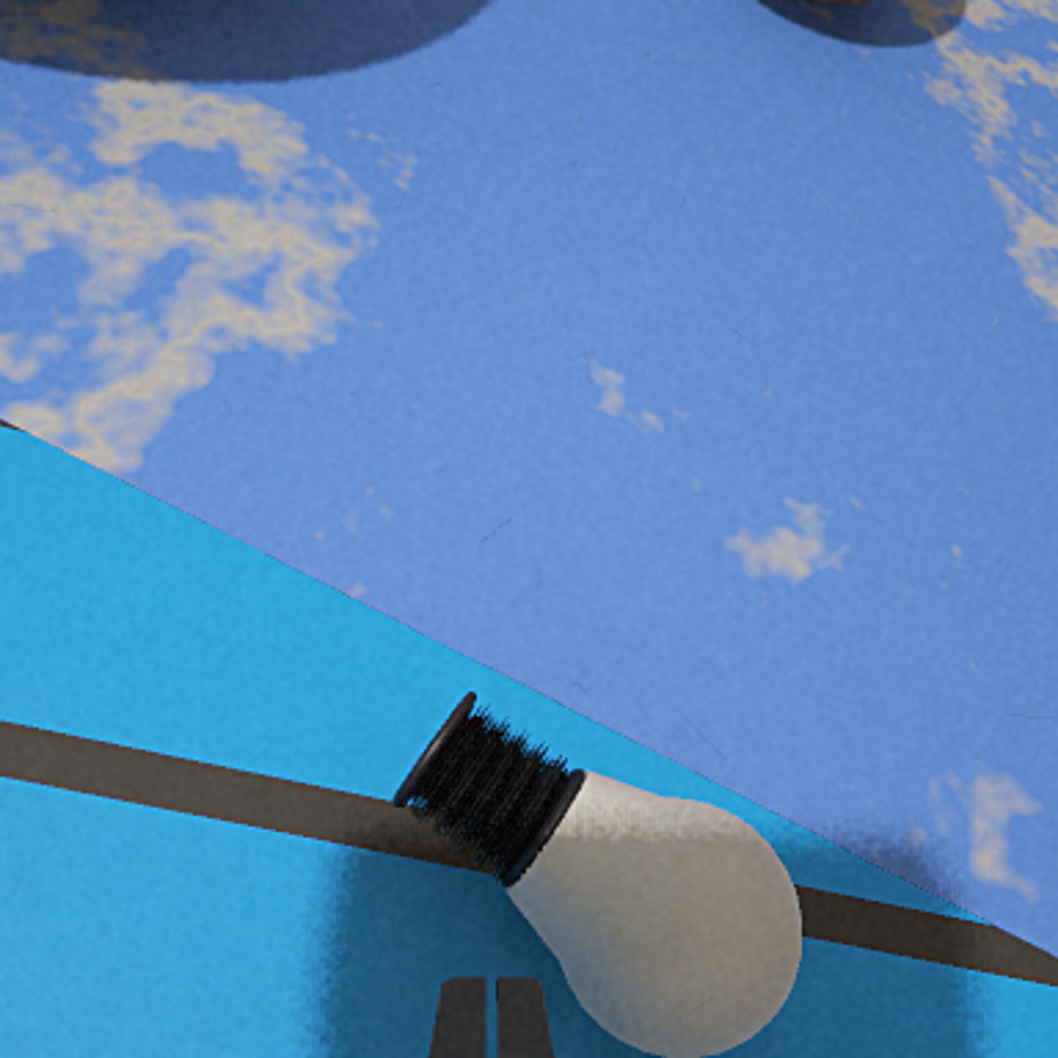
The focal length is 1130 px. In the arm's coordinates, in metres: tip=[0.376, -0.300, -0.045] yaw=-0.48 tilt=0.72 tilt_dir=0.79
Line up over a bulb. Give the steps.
Bulb: pixel (624, 888)
Spot straight below the gripper: (450, 1019)
Offset right in the picture ~ 0.013 m
Offset up in the picture ~ 0.010 m
Picture right, in the arm's axes = (cos(yaw), sin(yaw)) = (cos(-0.48), sin(-0.48)) = (0.887, -0.462)
Picture up, in the arm's axes = (-sin(yaw), cos(yaw)) = (0.462, 0.887)
Move = offset right * picture right + offset up * picture up = 0.013 * (0.887, -0.462) + 0.010 * (0.462, 0.887) = (0.016, 0.003) m
Target = tip + move = (0.376, -0.300) + (0.016, 0.003) = (0.392, -0.297) m
Length of the move = sqrt(0.016**2 + 0.003**2) = 0.016 m
Lined up to begin with (within 0.02 m)? 0.016 < 0.02, so yes
